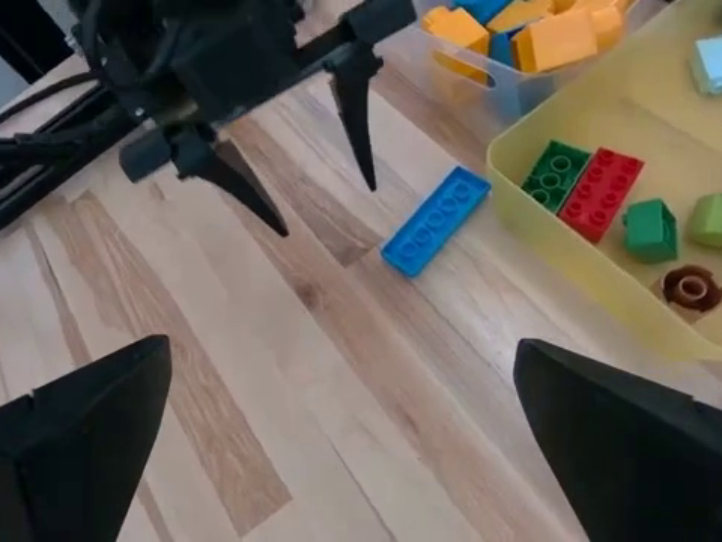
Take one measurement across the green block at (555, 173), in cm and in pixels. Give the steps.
Physical size ≈ 3.0 cm
Opposite edges: (538, 162), (573, 184)
Size in pixels = sqrt((573 - 538)^2 + (184 - 162)^2) = 41 px
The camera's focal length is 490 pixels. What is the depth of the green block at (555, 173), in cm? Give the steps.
Distance from the camera = focal length * physical size / size in pixels = 490 * 3.0 / 41 = 35.9 cm
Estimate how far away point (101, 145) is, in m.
0.52
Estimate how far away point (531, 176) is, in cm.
35.8
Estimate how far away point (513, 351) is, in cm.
33.8
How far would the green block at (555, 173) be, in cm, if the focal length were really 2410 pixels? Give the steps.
Distance from the camera = focal length * physical size / size in pixels = 2410 * 3.0 / 41 = 176.3 cm
